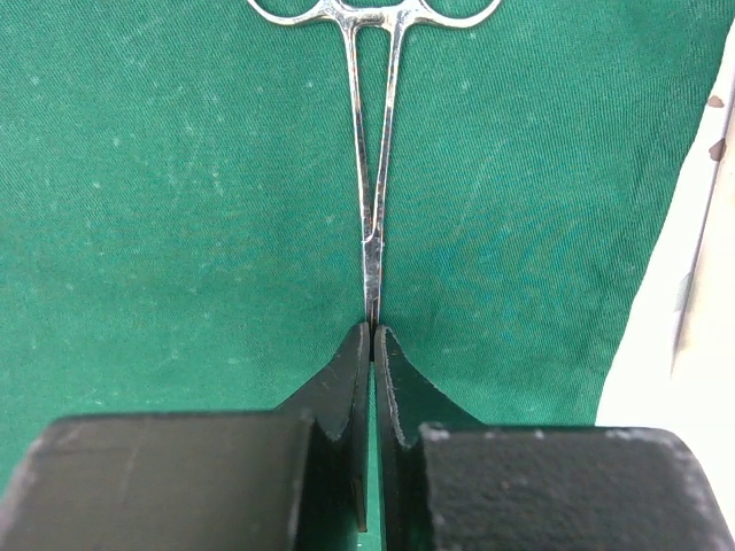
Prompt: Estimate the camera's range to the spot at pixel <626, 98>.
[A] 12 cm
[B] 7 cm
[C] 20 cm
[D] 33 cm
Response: A

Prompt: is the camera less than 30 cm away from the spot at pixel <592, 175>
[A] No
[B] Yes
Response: B

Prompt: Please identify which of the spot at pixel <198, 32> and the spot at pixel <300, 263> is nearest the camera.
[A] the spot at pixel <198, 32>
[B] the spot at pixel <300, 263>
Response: A

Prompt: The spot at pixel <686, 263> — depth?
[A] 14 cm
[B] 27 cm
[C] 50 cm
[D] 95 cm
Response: A

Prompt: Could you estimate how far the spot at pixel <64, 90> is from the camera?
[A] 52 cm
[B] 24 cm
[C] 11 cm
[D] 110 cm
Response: C

